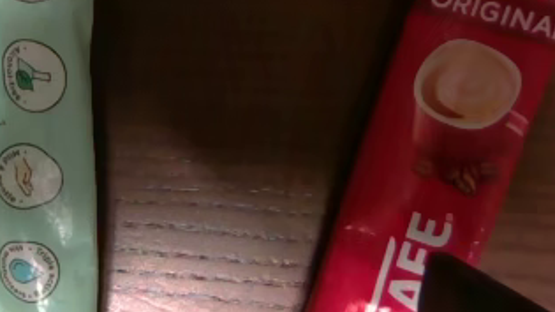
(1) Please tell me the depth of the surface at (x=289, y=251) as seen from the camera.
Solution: About 13 cm
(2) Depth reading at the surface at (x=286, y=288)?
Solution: About 13 cm
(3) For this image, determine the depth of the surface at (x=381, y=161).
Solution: About 12 cm
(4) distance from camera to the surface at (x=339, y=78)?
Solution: About 12 cm
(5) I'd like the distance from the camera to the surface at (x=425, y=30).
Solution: About 11 cm
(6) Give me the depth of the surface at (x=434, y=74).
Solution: About 11 cm
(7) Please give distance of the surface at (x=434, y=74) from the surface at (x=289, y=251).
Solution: About 5 cm
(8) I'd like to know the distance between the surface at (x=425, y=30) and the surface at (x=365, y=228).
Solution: About 4 cm
